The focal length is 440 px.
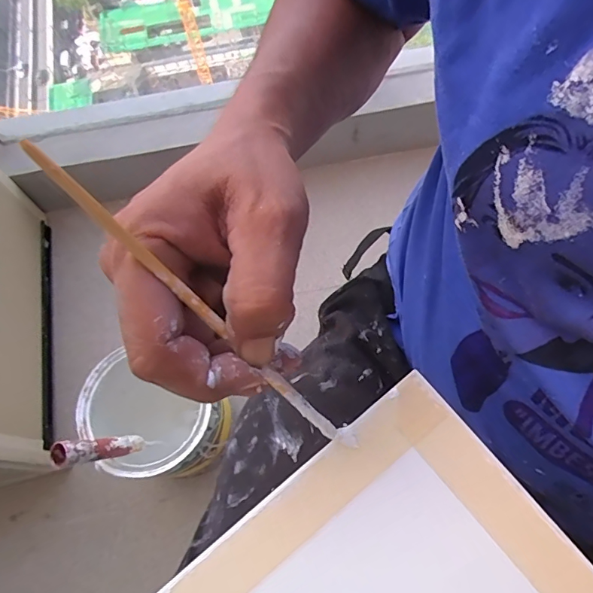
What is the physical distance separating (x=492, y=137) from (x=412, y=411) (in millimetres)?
127

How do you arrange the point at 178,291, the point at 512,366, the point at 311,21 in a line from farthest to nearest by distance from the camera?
1. the point at 311,21
2. the point at 512,366
3. the point at 178,291

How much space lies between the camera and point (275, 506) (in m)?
0.207

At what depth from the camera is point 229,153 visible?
0.595 ft

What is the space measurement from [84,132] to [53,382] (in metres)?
0.457

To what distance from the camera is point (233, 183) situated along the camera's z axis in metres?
0.167

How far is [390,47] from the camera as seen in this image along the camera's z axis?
336mm

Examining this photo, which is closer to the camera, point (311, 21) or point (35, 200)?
point (311, 21)

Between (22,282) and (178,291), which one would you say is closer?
(178,291)

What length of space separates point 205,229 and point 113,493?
0.672 metres

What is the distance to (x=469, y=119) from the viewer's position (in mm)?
204

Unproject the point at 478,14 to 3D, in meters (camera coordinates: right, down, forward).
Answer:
(0.076, -0.118, 0.186)

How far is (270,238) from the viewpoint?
0.160 m

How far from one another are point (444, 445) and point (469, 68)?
17.1cm

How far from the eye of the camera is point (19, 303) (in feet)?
3.073

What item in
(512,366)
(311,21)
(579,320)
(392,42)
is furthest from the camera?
(392,42)

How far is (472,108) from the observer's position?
0.201 meters

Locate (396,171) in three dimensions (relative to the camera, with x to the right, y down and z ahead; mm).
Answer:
(200, -251, 891)

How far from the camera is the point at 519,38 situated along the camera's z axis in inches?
6.66

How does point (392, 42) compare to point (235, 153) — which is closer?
point (235, 153)

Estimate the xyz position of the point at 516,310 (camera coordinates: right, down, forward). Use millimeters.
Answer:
(115, 7, 233)

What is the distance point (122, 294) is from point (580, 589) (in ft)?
0.746

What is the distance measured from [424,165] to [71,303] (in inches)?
28.87
